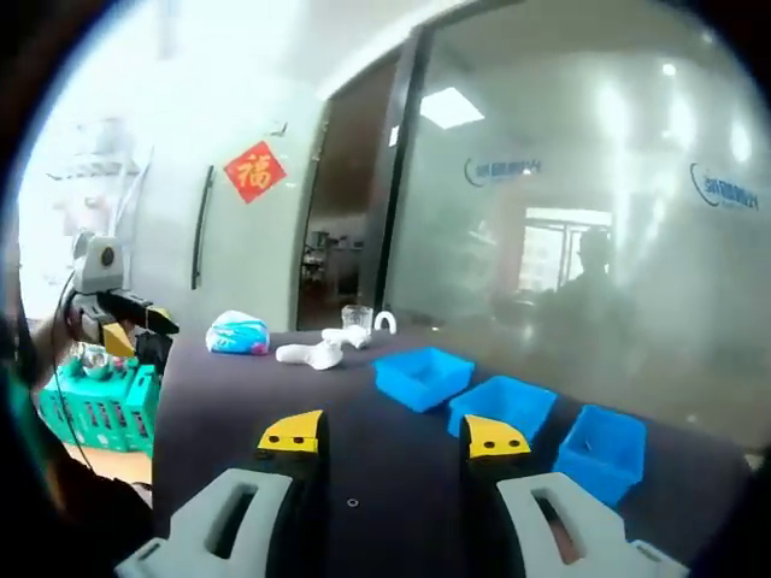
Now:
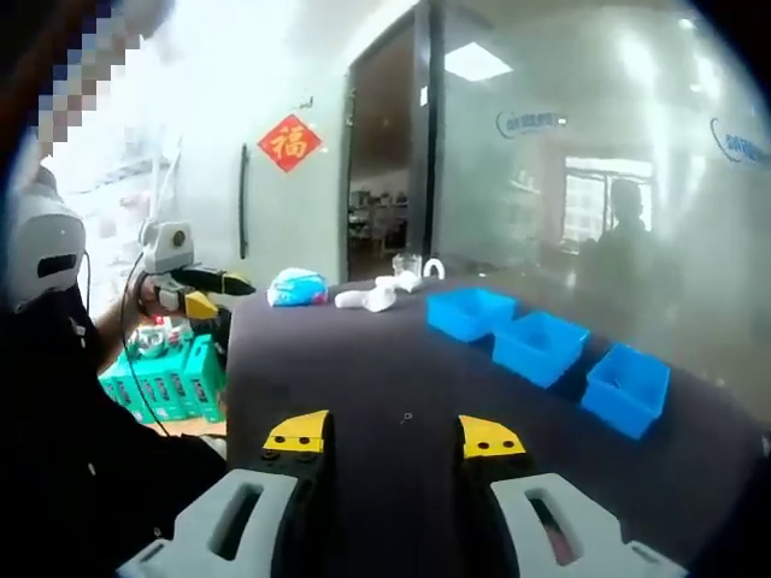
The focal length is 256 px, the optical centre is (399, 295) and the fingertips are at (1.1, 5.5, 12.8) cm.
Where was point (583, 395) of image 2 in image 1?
[553, 465]
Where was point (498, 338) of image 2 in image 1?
[454, 409]
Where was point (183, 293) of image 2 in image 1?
[102, 322]
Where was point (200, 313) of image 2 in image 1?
[117, 351]
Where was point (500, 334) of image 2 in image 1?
[457, 403]
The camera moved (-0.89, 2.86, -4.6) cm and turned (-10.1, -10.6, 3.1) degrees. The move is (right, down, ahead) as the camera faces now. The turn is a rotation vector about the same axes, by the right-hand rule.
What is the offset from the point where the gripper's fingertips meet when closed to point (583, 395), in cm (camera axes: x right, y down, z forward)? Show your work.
Same point in image 1: (553, 465)
Lens distortion: noticeable, but triangulation still works here
With the camera's turn undone = (553, 465) rotated by (10.1, 10.6, -3.1) degrees = (615, 414)
Parallax in x = 615 - 583 = 32 px
Pixels from centre = 615 - 399 = 216 px
Depth = (focal length * move right - pixels from centre * move ahead) / parallax = (256 * (-0.89) - 216 * (-4.6)) / 32 = (-227.84 - (-993.6)) / 32 = 765.76 / 32 = 23.9 cm
Right of the camera ~ 23.0 cm
Down from the camera ~ 12.4 cm
Offset = (right, down, depth) - fingertips = (23.0, 12.4, 23.9) - (1.1, 5.5, 12.8) = (21.9, 6.9, 11.1) cm
Would closing now pinch that exact spot? no
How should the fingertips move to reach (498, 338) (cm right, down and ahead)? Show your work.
Same point in image 1: (454, 409)
Lens distortion: too large to triangulate
Depth by eye ~ 35.6 cm
Right of the camera ~ 14.7 cm
Down from the camera ~ 6.4 cm
Offset = (right, down, depth) - fingertips = (14.7, 6.4, 35.6) - (1.1, 5.5, 12.8) = (13.6, 0.9, 22.8) cm
Would closing now pinch that exact spot? no
